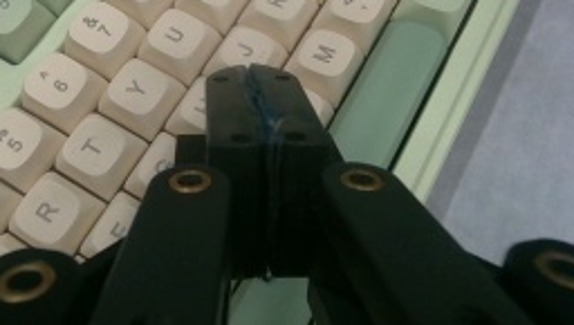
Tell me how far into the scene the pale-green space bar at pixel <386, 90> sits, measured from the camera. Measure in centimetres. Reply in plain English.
Looks like 12.8 centimeters.
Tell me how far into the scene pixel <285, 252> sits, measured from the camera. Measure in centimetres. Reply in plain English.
Looks like 9.1 centimeters.
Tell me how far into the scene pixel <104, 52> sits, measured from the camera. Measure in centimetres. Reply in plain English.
Looks like 12.3 centimeters.
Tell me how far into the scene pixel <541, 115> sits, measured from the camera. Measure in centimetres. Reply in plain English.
Looks like 15.8 centimeters.
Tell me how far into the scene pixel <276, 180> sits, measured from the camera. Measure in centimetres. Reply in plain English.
Looks like 8.8 centimeters.
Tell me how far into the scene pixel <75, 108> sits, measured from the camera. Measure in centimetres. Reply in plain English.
Looks like 11.9 centimeters.
